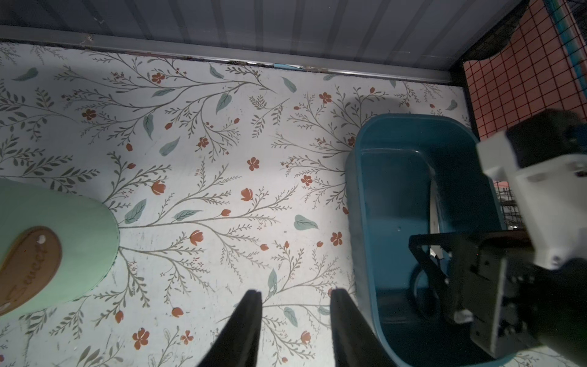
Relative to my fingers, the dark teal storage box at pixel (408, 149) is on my right.
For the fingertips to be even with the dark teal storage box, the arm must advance 22.6 centimetres.
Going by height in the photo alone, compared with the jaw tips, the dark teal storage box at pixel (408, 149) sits higher.
